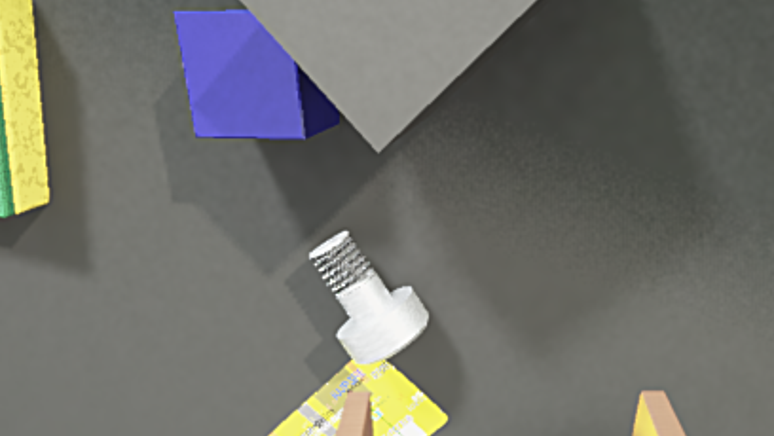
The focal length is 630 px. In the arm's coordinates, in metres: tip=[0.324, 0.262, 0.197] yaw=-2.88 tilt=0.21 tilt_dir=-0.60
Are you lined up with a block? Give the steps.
Block: pixel (399, 21)
Going straight down, the gripper lands at: (527, 248)
Error right in the image: about -0.033 m
Error up in the image: about 0.088 m
Image right, in the arm's axes = (cos(yaw), sin(yaw)) = (cos(-2.88), sin(-2.88)) = (-0.966, -0.259)
Image up, in the arm's axes = (-sin(yaw), cos(yaw)) = (0.259, -0.966)
Move = error right * image right + error up * image up = -0.033 * (-0.966, -0.259) + 0.088 * (0.259, -0.966) = (0.055, -0.076) m
Target = tip + move = (0.324, 0.262) + (0.055, -0.076) = (0.379, 0.186) m
Distance to move = sqrt(0.055^2 + (-0.076)^2) = 0.094 m
Lined up (within 0.02 m)? 0.094 >= 0.02, so no
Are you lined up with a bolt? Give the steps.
Bolt: pixel (368, 304)
Going straight down, the gripper lands at: (527, 248)
Error right in the image: about -0.063 m
Error up in the image: about -0.017 m
Image right, in the arm's axes = (cos(yaw), sin(yaw)) = (cos(-2.88), sin(-2.88)) = (-0.966, -0.259)
Image up, in the arm's axes = (-sin(yaw), cos(yaw)) = (0.259, -0.966)
Move = error right * image right + error up * image up = -0.063 * (-0.966, -0.259) + (-0.017) * (0.259, -0.966) = (0.056, 0.033) m
Target = tip + move = (0.324, 0.262) + (0.056, 0.033) = (0.380, 0.295) m
Distance to move = sqrt(0.056^2 + 0.033^2) = 0.065 m
Lined up (within 0.02 m)? 0.065 >= 0.02, so no
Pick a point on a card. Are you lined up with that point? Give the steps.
Card: pixel (391, 408)
Going straight down, the gripper lands at: (527, 248)
Error right in the image: about -0.063 m
Error up in the image: about -0.086 m
Image right, in the arm's axes = (cos(yaw), sin(yaw)) = (cos(-2.88), sin(-2.88)) = (-0.966, -0.259)
Image up, in the arm's axes = (-sin(yaw), cos(yaw)) = (0.259, -0.966)
Move = error right * image right + error up * image up = -0.063 * (-0.966, -0.259) + (-0.086) * (0.259, -0.966) = (0.039, 0.099) m
Target = tip + move = (0.324, 0.262) + (0.039, 0.099) = (0.363, 0.361) m
Distance to move = sqrt(0.039^2 + 0.099^2) = 0.106 m
Lined up (within 0.02 m)? 0.106 >= 0.02, so no
